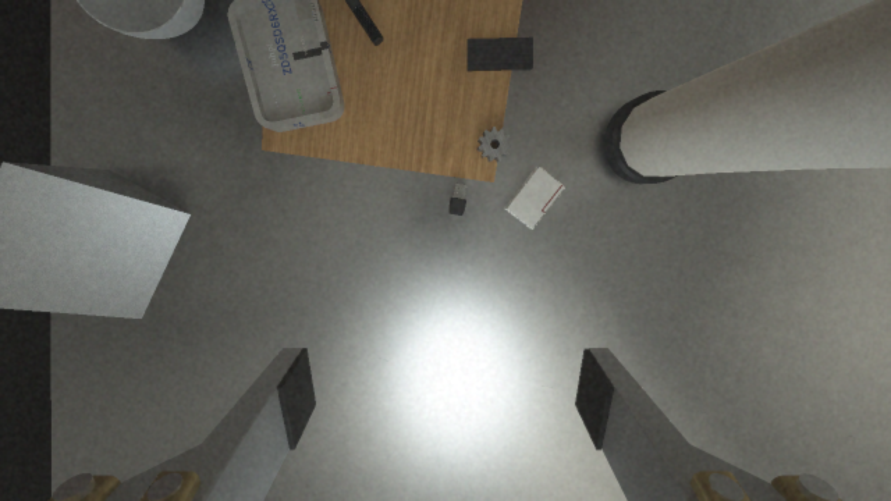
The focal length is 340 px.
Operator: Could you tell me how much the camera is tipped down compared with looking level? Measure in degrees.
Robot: 81°
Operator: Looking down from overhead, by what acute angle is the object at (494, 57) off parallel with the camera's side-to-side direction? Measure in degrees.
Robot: 2°
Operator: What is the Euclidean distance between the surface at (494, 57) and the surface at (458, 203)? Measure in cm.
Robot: 14.9 centimetres
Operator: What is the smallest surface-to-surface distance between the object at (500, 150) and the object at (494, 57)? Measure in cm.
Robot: 5.7 centimetres
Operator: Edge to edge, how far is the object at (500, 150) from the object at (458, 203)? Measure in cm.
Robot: 3.2 centimetres
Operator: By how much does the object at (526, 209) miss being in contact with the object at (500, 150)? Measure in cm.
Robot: 3.3 centimetres
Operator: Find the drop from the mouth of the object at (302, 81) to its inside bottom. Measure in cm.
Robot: 0.9 centimetres
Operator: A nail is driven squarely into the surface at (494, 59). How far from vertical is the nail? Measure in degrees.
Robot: 0°
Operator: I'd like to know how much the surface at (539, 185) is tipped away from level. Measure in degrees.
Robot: 0°
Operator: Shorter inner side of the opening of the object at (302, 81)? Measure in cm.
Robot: 7.2 centimetres
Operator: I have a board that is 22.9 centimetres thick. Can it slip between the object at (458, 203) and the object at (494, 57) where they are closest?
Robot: no
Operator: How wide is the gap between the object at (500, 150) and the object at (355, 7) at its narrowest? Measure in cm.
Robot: 13.1 centimetres
